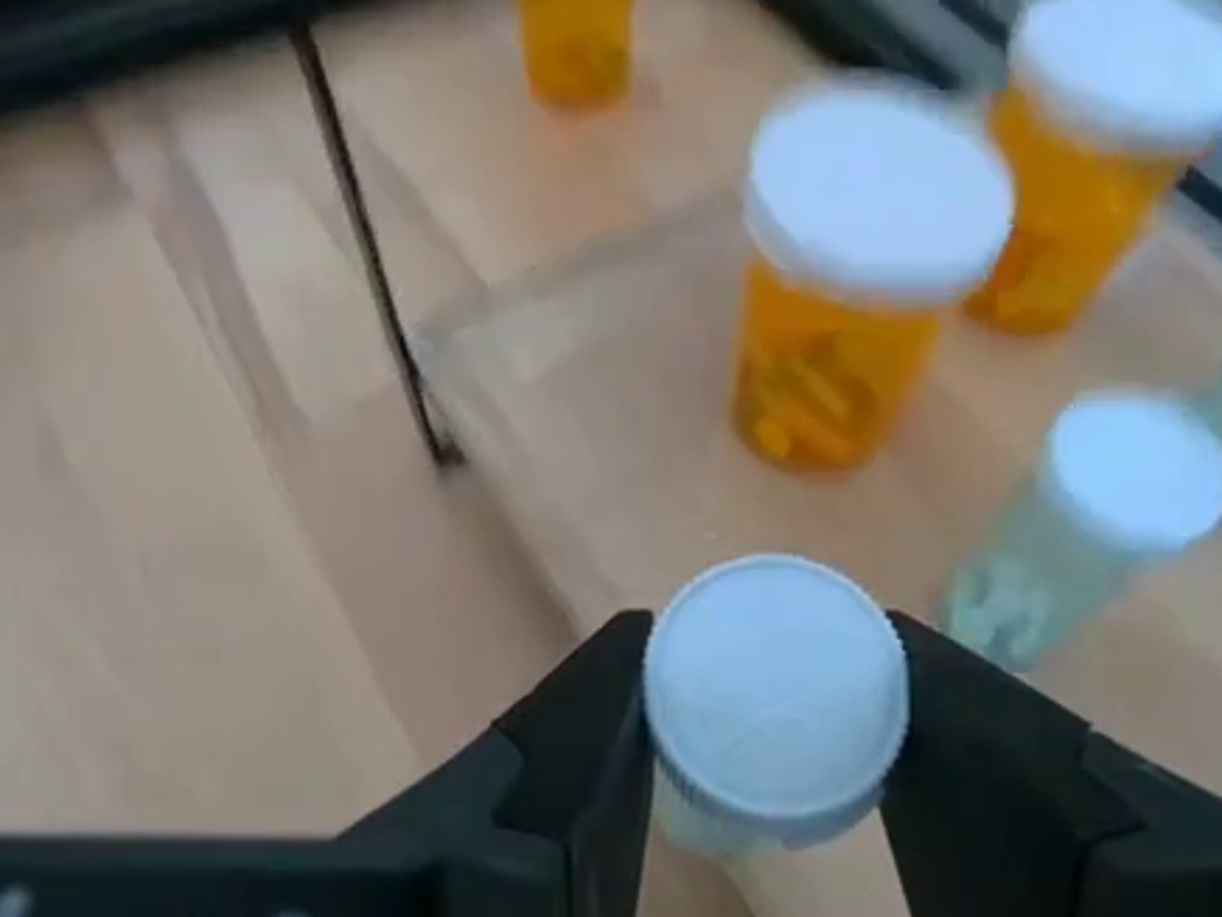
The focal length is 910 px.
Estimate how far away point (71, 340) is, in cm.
26.4
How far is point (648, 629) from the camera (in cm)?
9.9
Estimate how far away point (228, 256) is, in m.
0.283
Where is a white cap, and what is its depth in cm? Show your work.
Location: (878, 186)
Endpoints: (749, 167), (1011, 210)
Apparent size = √((1011 - 749)² + (210 - 167)²) = 266 px
Actual size ≈ 4.4 cm
Distance = focal length · actual size / apparent size = 910 · 4.4 / 266 = 15.1 cm
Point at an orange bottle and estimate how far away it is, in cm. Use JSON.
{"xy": [1133, 68], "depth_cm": 17.1}
